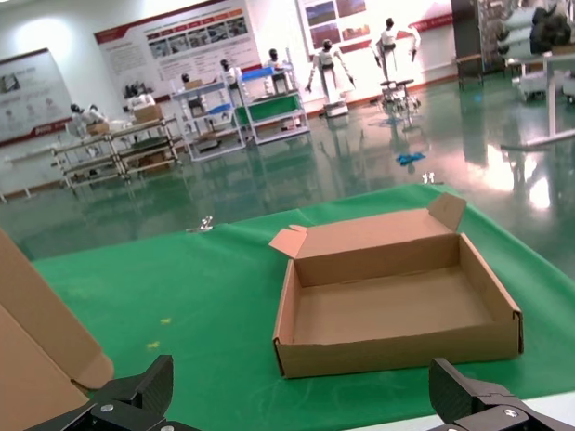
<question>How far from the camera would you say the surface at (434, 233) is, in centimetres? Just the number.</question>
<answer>52.5</answer>
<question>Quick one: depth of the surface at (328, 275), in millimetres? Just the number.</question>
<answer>563</answer>
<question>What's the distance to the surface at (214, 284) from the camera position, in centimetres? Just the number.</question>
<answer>66.5</answer>
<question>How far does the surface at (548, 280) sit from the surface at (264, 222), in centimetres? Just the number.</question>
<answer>58.8</answer>
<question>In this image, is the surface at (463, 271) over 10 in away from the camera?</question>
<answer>yep</answer>
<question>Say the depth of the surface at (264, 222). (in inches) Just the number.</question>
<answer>35.1</answer>
